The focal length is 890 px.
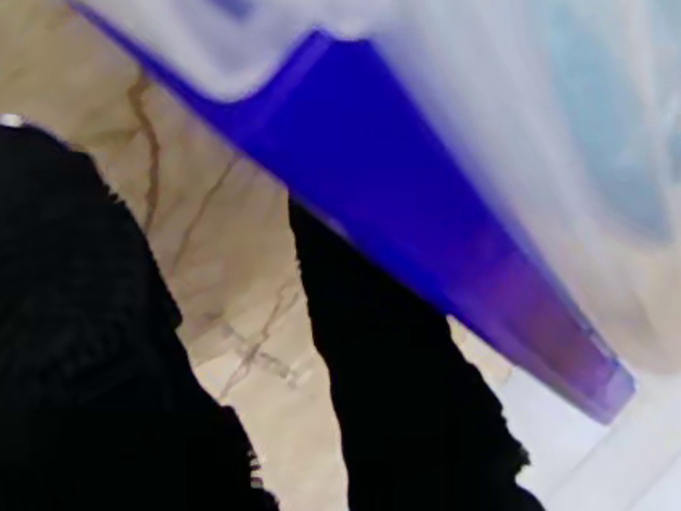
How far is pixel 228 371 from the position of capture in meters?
0.224

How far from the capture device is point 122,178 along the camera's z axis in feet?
0.491

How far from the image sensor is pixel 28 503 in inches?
2.65

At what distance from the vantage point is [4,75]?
11.9 cm

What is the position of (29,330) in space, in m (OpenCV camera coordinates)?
(-0.024, 0.006, 0.068)

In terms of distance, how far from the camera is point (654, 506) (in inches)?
15.44

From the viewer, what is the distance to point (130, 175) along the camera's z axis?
0.151 meters

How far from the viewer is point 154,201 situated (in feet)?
0.523

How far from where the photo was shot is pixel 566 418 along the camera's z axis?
0.411m

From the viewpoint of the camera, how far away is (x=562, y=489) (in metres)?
0.403
